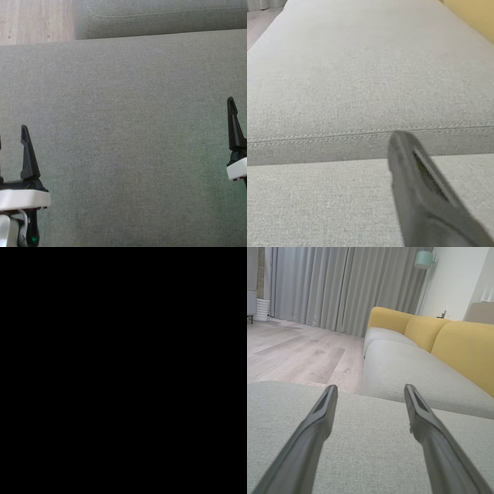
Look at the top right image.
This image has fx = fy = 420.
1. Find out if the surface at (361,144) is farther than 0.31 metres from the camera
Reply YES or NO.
YES
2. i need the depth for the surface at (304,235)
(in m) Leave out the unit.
0.307
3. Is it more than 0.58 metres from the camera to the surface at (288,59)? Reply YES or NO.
YES
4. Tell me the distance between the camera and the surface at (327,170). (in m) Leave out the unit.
0.426
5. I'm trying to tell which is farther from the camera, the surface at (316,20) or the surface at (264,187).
surface at (316,20)
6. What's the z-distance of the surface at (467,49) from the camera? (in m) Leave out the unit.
0.799
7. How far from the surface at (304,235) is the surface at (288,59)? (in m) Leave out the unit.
0.536
